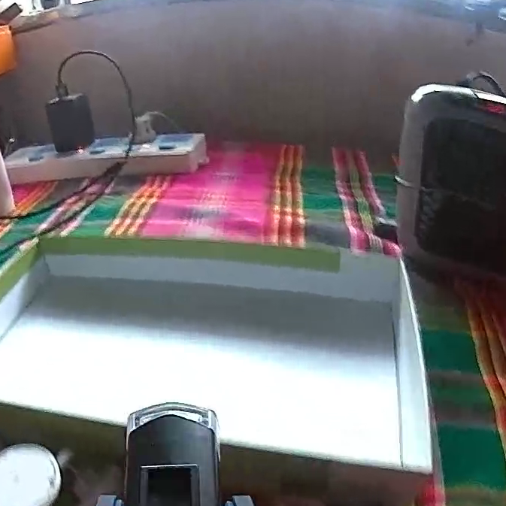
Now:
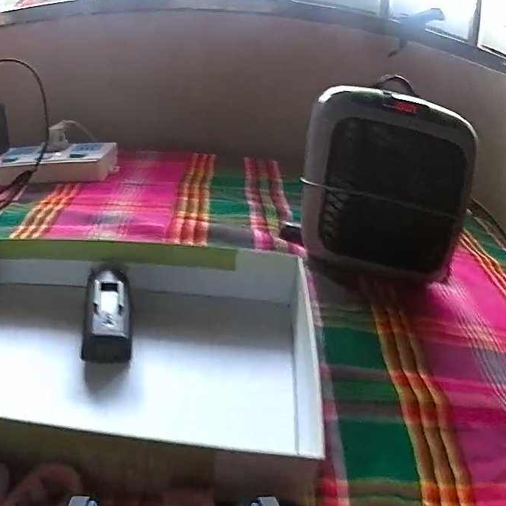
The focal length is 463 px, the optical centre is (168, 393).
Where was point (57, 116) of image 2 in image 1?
[142, 107]
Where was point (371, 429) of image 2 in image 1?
[466, 435]
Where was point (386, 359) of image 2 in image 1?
[480, 363]
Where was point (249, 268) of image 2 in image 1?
[351, 270]
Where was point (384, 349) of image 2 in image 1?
[478, 353]
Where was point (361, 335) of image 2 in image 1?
[456, 338]
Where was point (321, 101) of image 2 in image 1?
[413, 101]
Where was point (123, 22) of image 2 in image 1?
[199, 12]
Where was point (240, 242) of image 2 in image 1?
[336, 240]
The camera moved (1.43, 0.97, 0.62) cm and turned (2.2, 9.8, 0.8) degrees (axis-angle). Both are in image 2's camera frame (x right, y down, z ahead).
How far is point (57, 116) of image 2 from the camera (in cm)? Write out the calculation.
Match in image 1: (142, 107)
Lens distortion: too large to triangulate
Depth ≈ 56.9 cm
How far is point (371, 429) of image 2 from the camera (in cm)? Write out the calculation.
Match in image 1: (466, 435)
Lens distortion: too large to triangulate
Depth ≈ 20.7 cm
